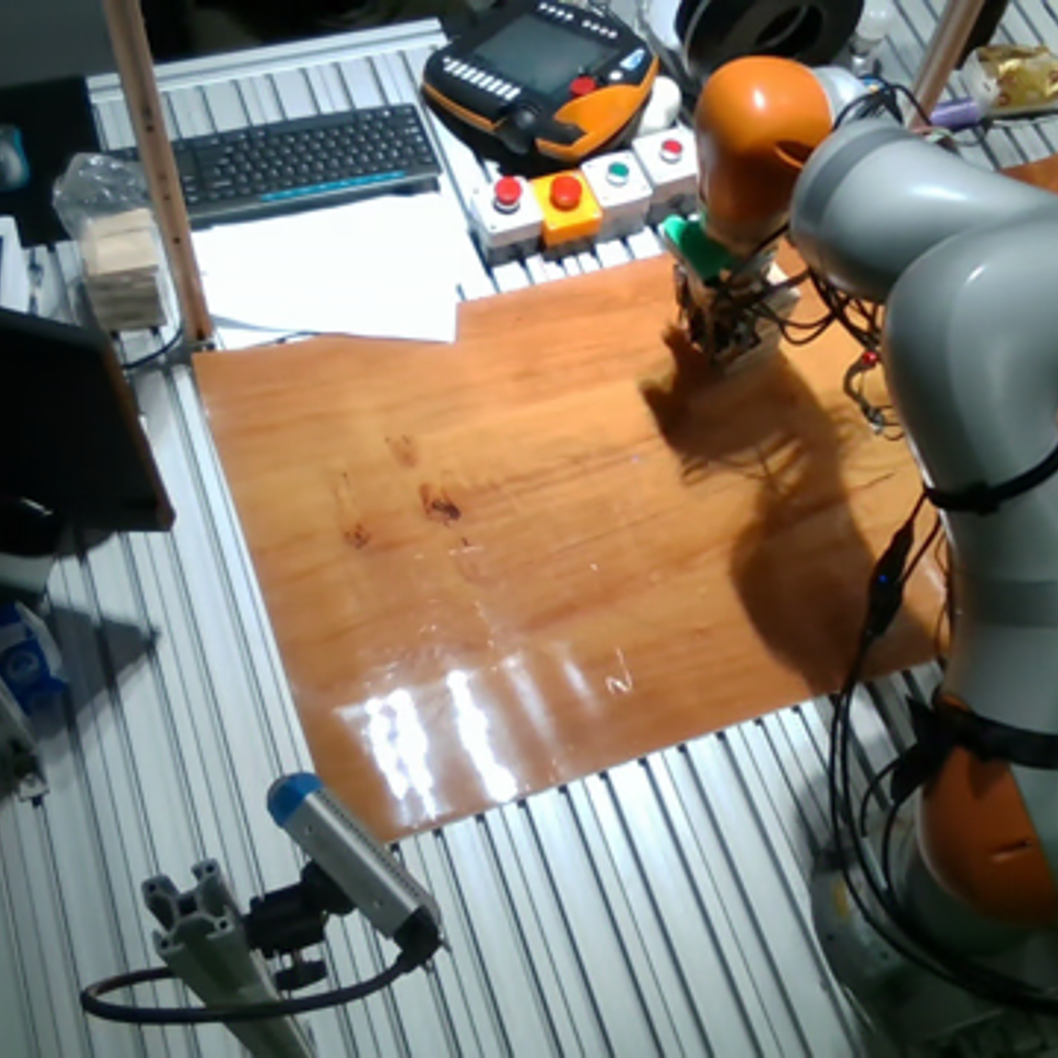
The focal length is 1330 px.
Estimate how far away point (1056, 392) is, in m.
0.909
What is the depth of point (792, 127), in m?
1.182
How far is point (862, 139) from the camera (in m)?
1.073
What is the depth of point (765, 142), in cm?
118.3
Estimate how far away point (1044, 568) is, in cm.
93.0
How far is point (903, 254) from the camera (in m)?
1.036
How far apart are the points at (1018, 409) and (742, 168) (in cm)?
42.3
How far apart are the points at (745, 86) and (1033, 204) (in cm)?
30.9
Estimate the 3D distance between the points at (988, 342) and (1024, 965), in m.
0.570
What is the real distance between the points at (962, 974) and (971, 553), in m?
0.417
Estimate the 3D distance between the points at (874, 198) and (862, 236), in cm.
3.0
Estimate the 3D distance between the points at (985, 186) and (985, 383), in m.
0.206
